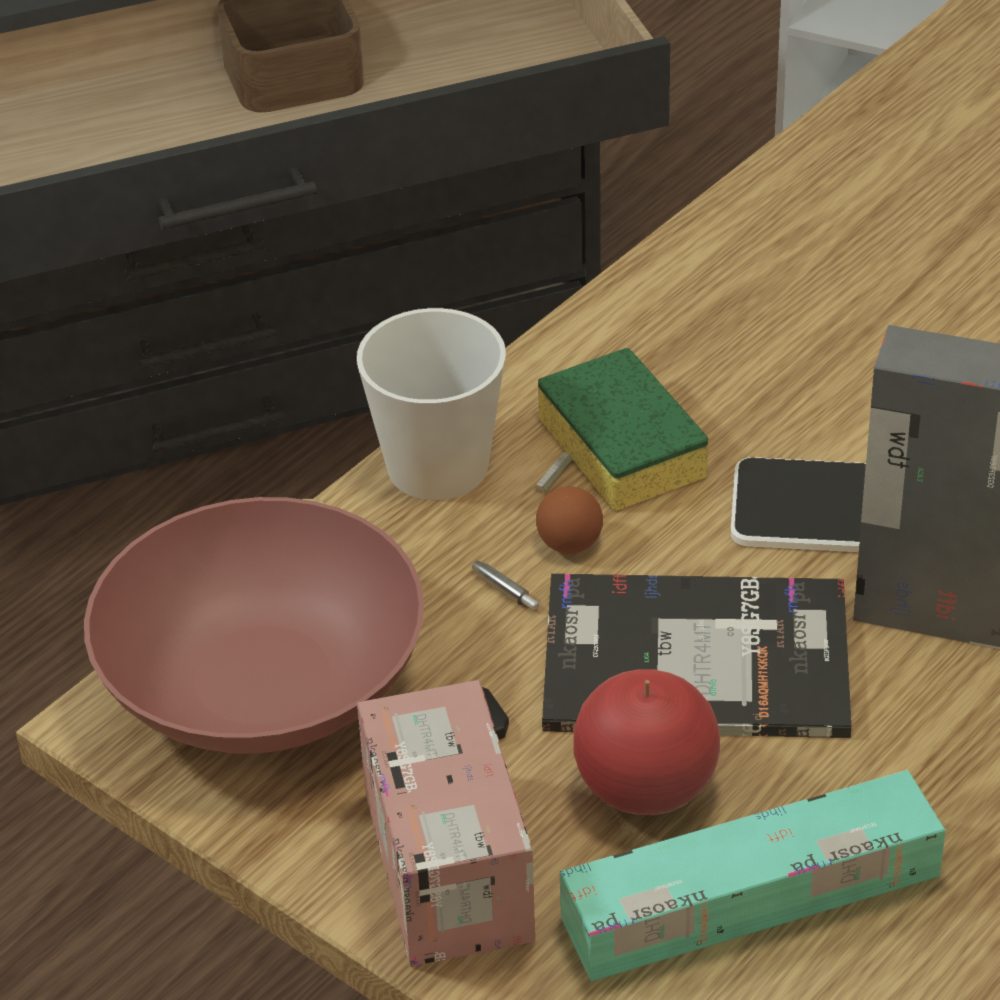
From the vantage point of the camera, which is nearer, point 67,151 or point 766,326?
point 766,326

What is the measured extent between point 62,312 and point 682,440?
1.166m

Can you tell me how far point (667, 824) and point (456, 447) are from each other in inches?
11.21

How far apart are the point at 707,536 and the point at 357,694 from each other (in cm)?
24.4

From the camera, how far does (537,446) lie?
1685mm

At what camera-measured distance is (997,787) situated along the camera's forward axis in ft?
4.820

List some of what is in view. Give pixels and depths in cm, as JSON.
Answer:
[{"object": "box", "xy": [447, 823], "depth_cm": 136.5}, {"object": "book", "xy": [708, 641], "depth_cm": 154.4}]

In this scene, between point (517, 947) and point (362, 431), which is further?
point (362, 431)

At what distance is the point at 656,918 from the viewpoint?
136.5 centimetres

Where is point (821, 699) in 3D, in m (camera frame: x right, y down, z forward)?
(0.178, 0.111, 1.508)

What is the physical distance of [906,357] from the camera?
1442 millimetres

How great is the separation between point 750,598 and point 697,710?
154mm

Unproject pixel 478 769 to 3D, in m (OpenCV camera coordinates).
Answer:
(-0.011, 0.138, 1.391)

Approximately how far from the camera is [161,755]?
4.935 ft

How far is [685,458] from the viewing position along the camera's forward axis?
5.372 ft

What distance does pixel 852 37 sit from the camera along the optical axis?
2.793 m

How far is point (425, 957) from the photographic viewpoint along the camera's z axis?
54.67 inches

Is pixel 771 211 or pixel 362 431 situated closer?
pixel 771 211
